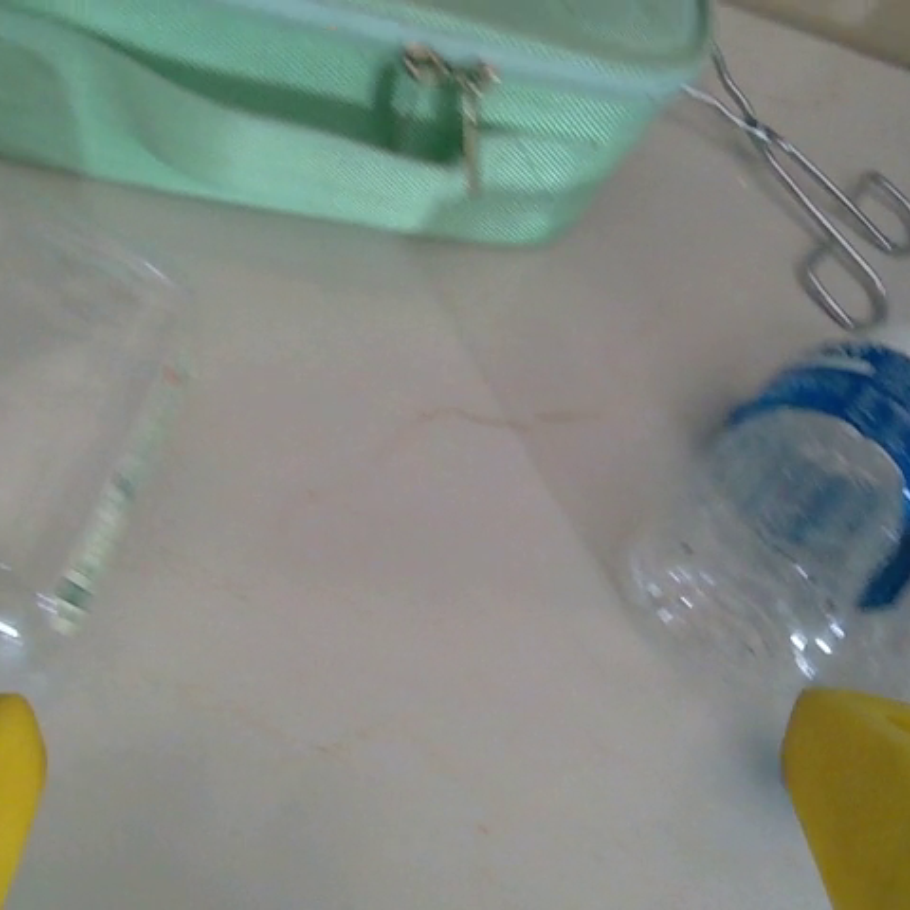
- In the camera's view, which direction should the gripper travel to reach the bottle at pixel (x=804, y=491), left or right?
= right
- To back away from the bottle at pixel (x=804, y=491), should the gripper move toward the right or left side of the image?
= left
